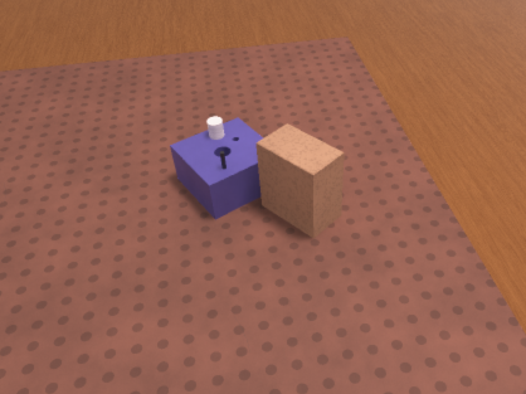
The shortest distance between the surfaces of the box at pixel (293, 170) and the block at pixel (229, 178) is 0.6 centimetres.
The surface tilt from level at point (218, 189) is 89°.
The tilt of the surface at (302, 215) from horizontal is 90°.
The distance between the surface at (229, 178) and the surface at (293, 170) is 8.1 centimetres.
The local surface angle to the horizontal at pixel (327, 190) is 90°.
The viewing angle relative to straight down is 48°.
